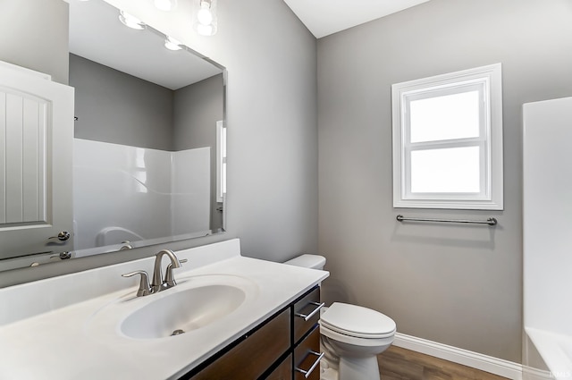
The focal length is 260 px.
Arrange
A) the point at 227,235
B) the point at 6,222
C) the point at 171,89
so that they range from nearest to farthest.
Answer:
the point at 6,222, the point at 171,89, the point at 227,235

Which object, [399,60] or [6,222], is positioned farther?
[399,60]

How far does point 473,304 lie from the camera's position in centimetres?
188

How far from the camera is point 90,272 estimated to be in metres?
0.88

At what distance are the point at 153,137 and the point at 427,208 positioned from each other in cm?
193

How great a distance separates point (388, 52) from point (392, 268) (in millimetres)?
1795

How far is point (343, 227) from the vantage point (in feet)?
7.75

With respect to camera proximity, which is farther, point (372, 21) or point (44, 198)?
point (372, 21)

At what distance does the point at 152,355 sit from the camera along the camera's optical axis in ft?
1.88

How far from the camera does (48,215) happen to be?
0.83 metres

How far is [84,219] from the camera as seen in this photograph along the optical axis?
0.91m

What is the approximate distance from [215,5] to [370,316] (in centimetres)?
197

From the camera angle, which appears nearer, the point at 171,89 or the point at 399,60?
the point at 171,89

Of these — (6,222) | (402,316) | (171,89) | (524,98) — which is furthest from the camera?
(402,316)

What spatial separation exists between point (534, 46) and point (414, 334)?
2.20 m

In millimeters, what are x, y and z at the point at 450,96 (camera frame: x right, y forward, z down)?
(1274, 2029, -729)

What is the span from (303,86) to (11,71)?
1881 mm

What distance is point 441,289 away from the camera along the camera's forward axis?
1.98 meters

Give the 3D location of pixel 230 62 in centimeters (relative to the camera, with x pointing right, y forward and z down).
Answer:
(-32, 149, -73)

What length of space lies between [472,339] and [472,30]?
7.30 feet

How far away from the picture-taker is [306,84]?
2.32 meters

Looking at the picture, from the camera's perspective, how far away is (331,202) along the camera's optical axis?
2.43 metres

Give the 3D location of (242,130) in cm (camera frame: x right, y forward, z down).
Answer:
(-26, 159, -36)
